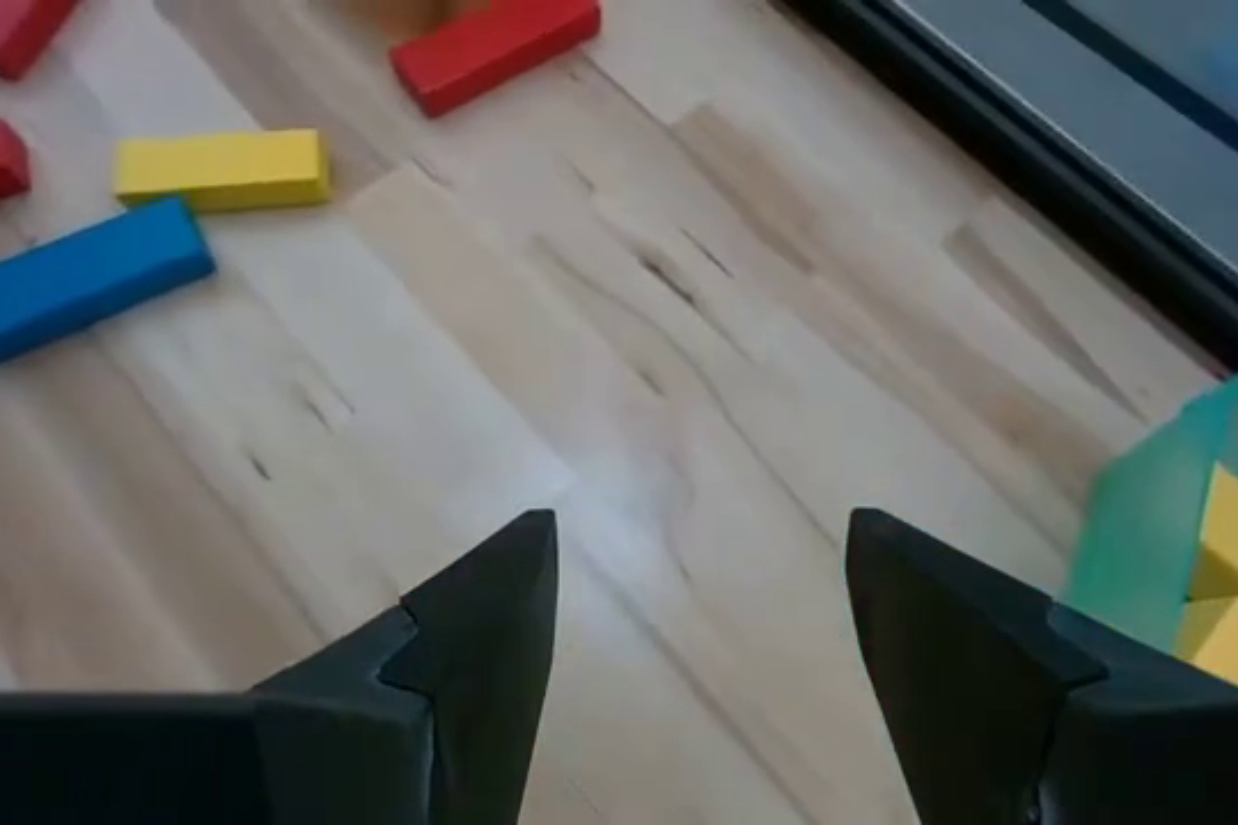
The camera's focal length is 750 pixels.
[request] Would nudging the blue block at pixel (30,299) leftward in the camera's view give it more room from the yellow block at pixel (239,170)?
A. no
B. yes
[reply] B. yes
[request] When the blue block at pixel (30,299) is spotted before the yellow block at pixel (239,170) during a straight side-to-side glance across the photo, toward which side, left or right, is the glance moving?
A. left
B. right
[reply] B. right
